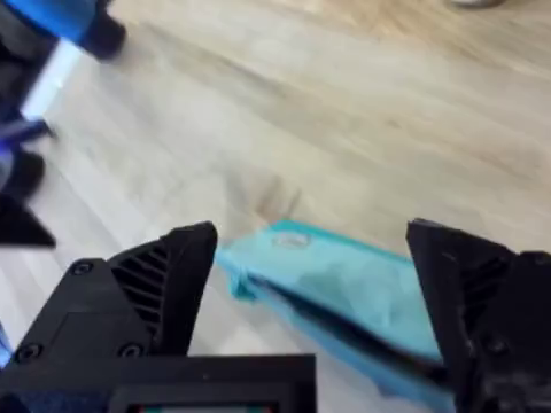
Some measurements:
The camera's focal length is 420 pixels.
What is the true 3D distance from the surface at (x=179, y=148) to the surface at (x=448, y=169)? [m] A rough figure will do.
Just about 0.34 m.
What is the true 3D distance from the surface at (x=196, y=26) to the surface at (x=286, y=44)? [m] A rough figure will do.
Just about 0.18 m.
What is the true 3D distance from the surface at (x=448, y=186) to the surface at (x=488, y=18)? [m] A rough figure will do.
Just about 0.16 m.
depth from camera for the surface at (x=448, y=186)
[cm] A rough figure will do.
It's 34 cm away.
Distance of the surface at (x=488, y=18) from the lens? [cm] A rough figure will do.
Estimated at 36 cm.
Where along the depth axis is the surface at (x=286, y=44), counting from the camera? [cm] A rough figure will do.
Roughly 49 cm.
